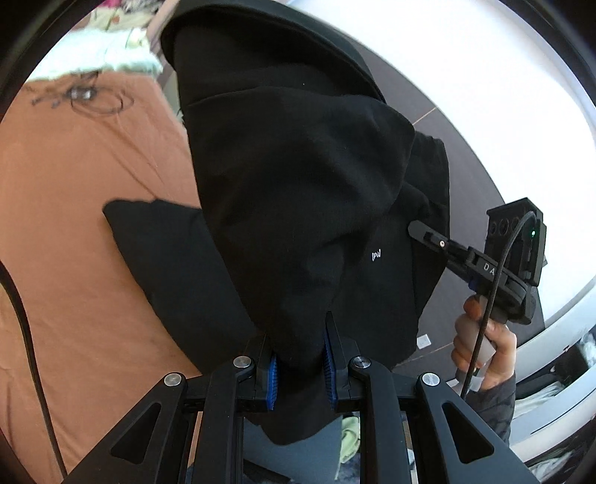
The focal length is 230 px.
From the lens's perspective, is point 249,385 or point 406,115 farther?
point 406,115

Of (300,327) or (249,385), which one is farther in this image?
(300,327)

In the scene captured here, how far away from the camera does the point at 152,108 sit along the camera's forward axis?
17.21 inches

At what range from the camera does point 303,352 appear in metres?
0.09

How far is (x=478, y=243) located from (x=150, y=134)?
1.44 metres

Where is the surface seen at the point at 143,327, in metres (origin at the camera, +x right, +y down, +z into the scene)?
(-0.207, 0.093, 0.238)

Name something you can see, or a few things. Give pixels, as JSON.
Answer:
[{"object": "bed", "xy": [86, 194]}]

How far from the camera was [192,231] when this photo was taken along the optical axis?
31.6 centimetres

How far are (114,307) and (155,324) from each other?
64 millimetres

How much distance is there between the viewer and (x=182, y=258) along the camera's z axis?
0.961 feet

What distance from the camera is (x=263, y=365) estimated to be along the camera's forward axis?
0.08m

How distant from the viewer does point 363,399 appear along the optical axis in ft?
0.20

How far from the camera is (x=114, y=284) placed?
0.23 metres

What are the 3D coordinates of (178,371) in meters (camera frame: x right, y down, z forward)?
(-0.161, 0.151, 0.242)

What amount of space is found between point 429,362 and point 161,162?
157.6cm

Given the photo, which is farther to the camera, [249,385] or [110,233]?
[110,233]

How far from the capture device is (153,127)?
41.5 cm

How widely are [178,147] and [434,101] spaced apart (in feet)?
4.01
